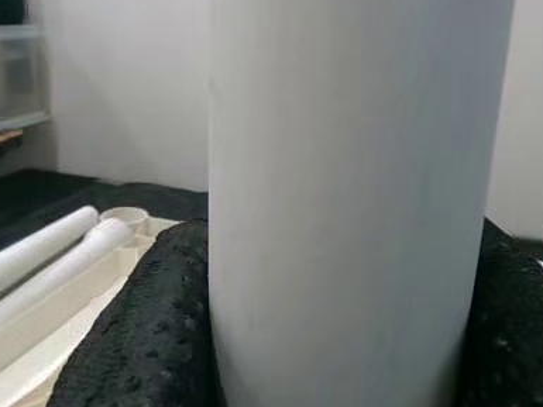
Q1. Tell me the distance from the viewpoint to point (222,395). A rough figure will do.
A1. 3 inches or so.

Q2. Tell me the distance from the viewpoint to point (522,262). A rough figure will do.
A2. 3 inches or so.

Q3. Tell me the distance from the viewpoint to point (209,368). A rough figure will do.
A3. 3 inches or so.

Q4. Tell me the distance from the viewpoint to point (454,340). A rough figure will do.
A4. 3 inches or so.

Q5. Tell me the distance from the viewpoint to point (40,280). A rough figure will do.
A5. 18 inches or so.

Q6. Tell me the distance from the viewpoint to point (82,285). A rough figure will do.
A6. 19 inches or so.

